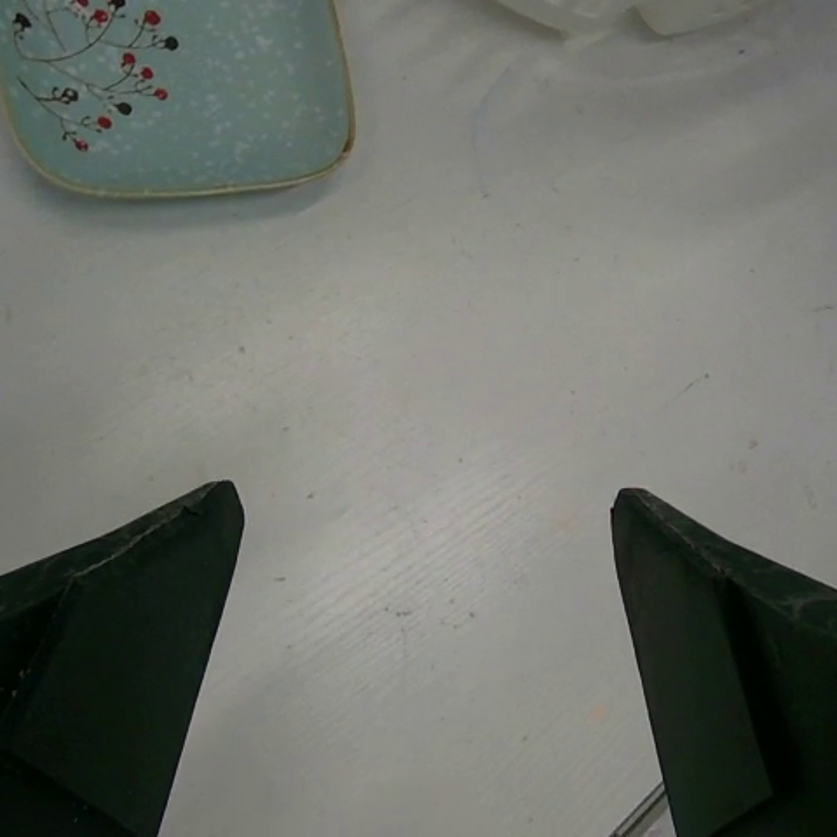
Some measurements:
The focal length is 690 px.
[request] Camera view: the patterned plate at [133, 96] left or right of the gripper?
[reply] Left
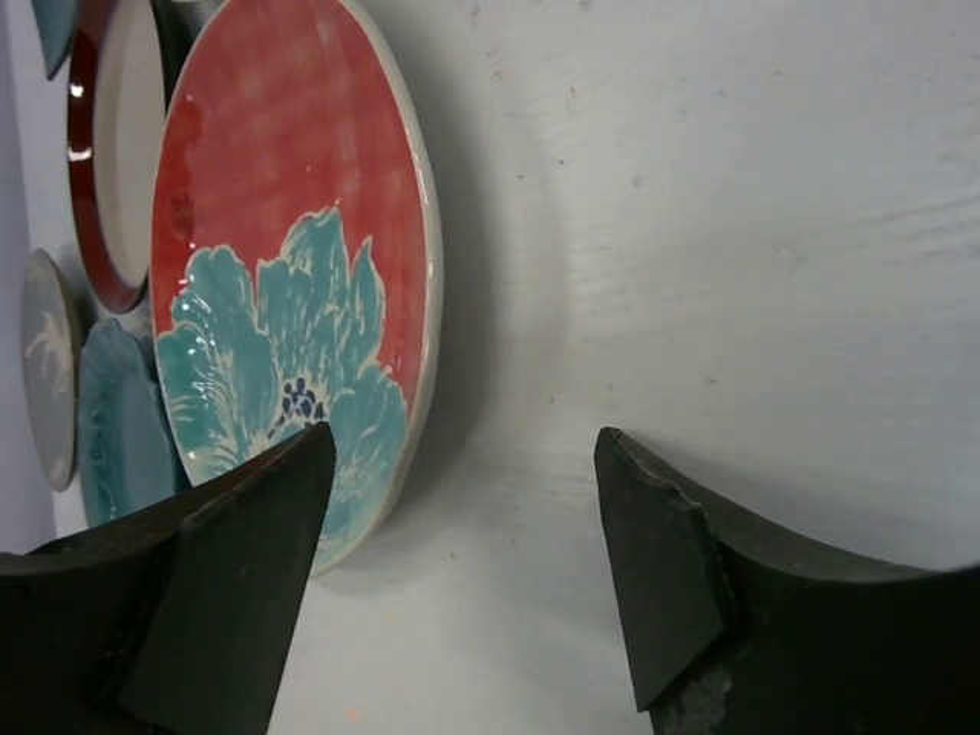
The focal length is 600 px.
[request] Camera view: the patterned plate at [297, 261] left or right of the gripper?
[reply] Left
